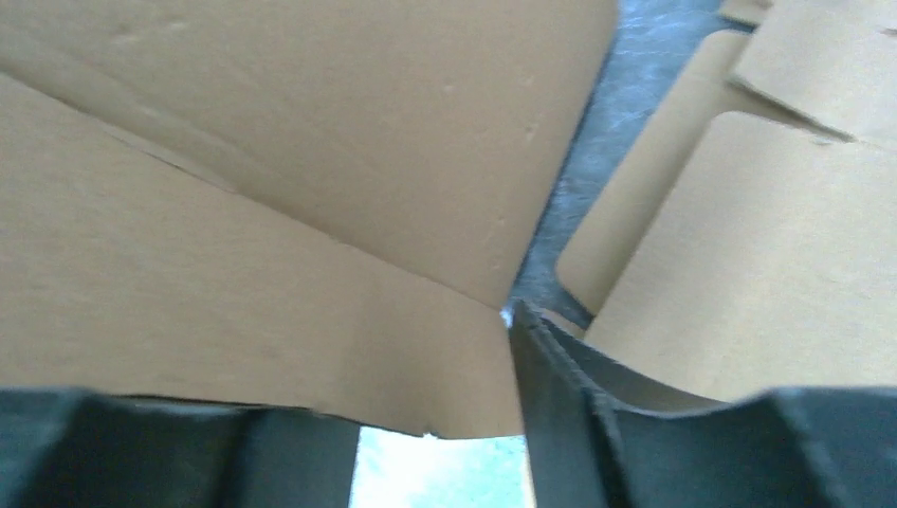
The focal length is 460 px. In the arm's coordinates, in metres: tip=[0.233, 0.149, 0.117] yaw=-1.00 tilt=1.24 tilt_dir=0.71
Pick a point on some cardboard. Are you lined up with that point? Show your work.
Cardboard: pixel (596, 254)
Where the gripper would land, going straight down: (519, 348)
Error right in the image: about 0.045 m
Error up in the image: about 0.047 m
Image right, in the arm's axes = (cos(yaw), sin(yaw)) = (cos(-1.00), sin(-1.00)) = (0.540, -0.841)
Image up, in the arm's axes = (-sin(yaw), cos(yaw)) = (0.841, 0.540)
Move = error right * image right + error up * image up = 0.045 * (0.540, -0.841) + 0.047 * (0.841, 0.540) = (0.064, -0.012) m
Target = tip + move = (0.233, 0.149) + (0.064, -0.012) = (0.297, 0.137) m
Length of the move = sqrt(0.064^2 + (-0.012)^2) = 0.065 m
Lined up (within 0.02 m)? 0.065 >= 0.02, so no
